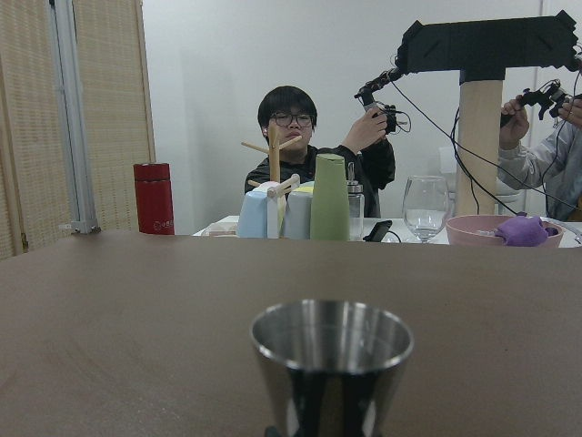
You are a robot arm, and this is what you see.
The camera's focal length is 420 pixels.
Question: Give me the range from the camera to the spot at pixel (409, 191). A rough figure will do. Tell me briefly.
Answer: 713 mm or so.

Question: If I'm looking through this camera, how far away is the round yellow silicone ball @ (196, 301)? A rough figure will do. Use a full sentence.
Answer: This image doesn't seem to have a round yellow silicone ball in it.

